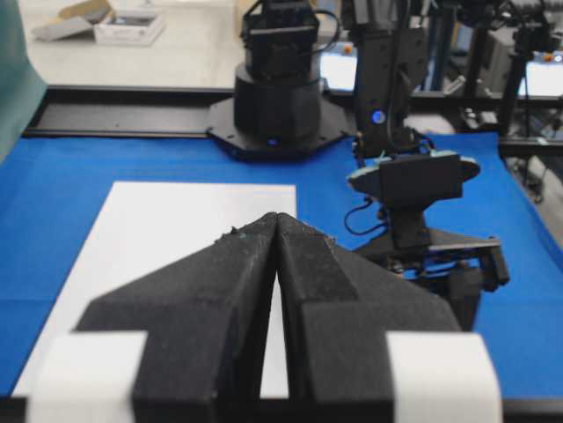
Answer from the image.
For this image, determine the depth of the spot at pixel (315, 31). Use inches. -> Roughly 24.7 in from the viewpoint.
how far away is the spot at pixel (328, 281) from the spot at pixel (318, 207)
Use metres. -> The distance is about 0.550 m.
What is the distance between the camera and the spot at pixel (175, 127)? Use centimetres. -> It's 78.7 cm away.
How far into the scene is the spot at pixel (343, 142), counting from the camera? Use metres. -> Looks like 0.753 m.
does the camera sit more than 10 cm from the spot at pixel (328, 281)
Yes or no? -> no
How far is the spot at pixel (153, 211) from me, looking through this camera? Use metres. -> The depth is 0.609 m.
